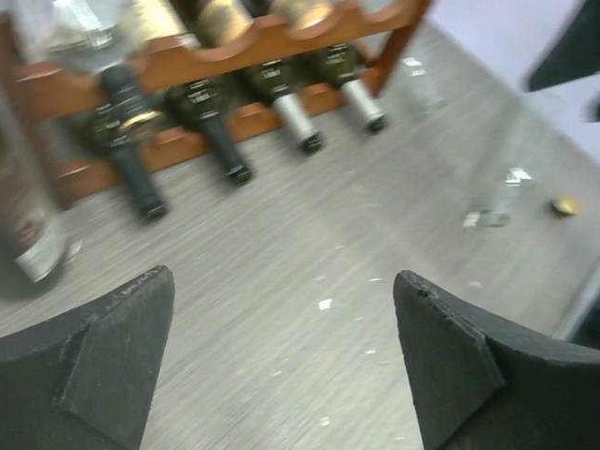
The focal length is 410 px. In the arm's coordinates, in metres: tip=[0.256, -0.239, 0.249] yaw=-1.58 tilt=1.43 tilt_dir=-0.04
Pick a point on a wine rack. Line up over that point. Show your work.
Wine rack: pixel (51, 93)
Spot straight below the gripper: (224, 389)
Error right in the image ~ -0.146 m
Error up in the image ~ 0.161 m
Image right, in the arm's axes = (cos(yaw), sin(yaw)) = (cos(-1.58), sin(-1.58)) = (-0.009, -1.000)
Image up, in the arm's axes = (-sin(yaw), cos(yaw)) = (1.000, -0.009)
Move = error right * image right + error up * image up = -0.146 * (-0.009, -1.000) + 0.161 * (1.000, -0.009) = (0.162, 0.145) m
New position = tip + move = (0.256, -0.239) + (0.162, 0.145) = (0.418, -0.094) m
Length of the move = sqrt(0.162**2 + 0.145**2) = 0.217 m
Already lined up (within 0.02 m)? 0.217 >= 0.02, so no
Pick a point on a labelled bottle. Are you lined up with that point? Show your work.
Labelled bottle: pixel (329, 61)
Spot straight below the gripper: (224, 389)
Error right in the image ~ 0.090 m
Error up in the image ~ 0.368 m
Image right, in the arm's axes = (cos(yaw), sin(yaw)) = (cos(-1.58), sin(-1.58)) = (-0.009, -1.000)
Image up, in the arm's axes = (-sin(yaw), cos(yaw)) = (1.000, -0.009)
Move = error right * image right + error up * image up = 0.090 * (-0.009, -1.000) + 0.368 * (1.000, -0.009) = (0.367, -0.093) m
New position = tip + move = (0.256, -0.239) + (0.367, -0.093) = (0.623, -0.332) m
Length of the move = sqrt(0.367**2 + (-0.093)**2) = 0.379 m
Lined up (within 0.02 m)? 0.379 >= 0.02, so no
